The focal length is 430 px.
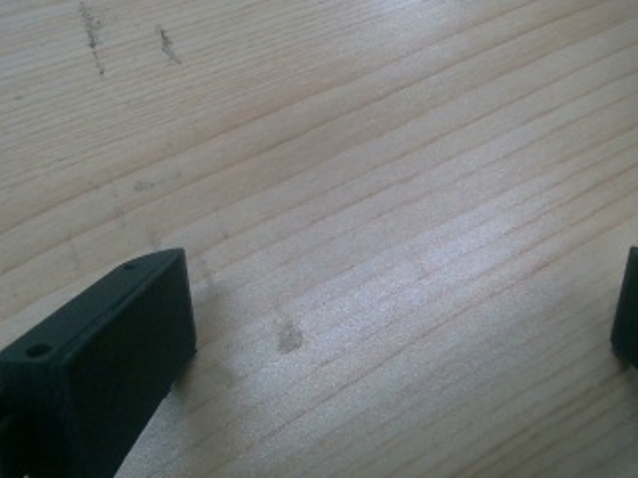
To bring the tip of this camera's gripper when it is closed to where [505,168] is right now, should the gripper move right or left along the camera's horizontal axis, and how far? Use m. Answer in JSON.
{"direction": "right", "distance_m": 0.032}

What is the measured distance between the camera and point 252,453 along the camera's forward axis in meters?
0.092

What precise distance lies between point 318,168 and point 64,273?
0.069 meters

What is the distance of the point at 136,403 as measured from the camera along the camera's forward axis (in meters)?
0.070

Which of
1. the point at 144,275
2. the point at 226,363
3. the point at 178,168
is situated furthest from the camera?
the point at 178,168

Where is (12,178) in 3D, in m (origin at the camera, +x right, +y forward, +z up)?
(-0.083, 0.125, 0.017)

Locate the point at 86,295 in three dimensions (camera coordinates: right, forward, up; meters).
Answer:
(-0.036, 0.070, -0.009)

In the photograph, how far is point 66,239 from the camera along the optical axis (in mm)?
116

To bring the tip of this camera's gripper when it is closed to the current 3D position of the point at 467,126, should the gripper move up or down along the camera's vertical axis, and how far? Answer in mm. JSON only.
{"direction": "up", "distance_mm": 40}

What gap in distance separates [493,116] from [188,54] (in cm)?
9.6

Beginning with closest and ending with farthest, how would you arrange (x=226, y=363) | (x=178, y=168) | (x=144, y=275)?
1. (x=144, y=275)
2. (x=226, y=363)
3. (x=178, y=168)

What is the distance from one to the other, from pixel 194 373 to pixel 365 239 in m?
0.051

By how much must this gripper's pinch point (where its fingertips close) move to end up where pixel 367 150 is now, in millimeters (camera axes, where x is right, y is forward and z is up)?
(-6, 8, 32)

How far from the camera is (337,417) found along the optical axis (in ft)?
0.307

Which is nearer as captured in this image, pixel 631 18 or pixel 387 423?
pixel 387 423

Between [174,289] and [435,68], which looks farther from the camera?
[435,68]

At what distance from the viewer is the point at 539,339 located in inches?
3.78

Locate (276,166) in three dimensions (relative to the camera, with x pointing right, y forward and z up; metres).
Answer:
(-0.011, 0.120, 0.020)

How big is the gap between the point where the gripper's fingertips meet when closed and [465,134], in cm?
4.4

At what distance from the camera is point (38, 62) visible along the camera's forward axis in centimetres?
14.2

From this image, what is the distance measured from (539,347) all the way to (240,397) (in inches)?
2.70

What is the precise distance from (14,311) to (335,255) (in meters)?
0.078

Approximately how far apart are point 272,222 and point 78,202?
52 mm

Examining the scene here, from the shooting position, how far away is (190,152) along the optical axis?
124 mm

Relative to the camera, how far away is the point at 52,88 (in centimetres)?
13.7

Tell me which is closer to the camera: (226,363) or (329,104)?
(226,363)

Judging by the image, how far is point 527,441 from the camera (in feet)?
0.289
